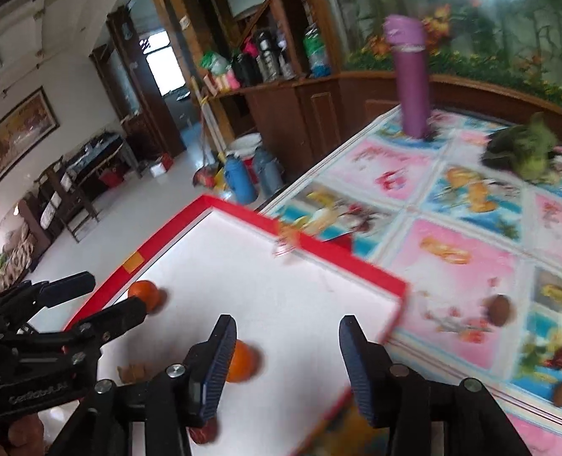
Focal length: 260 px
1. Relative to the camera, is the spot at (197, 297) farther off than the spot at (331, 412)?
yes
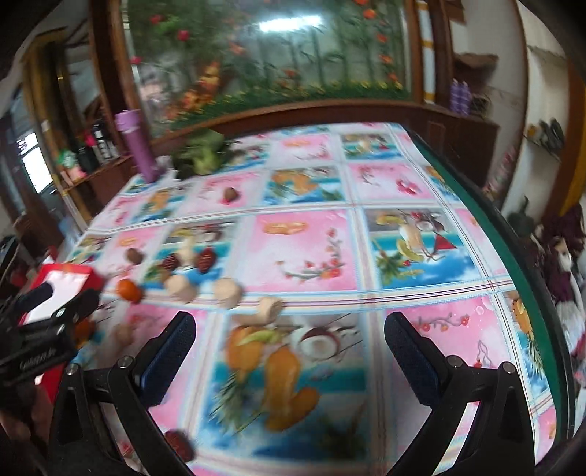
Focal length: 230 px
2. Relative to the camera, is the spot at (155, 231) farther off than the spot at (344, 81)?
no
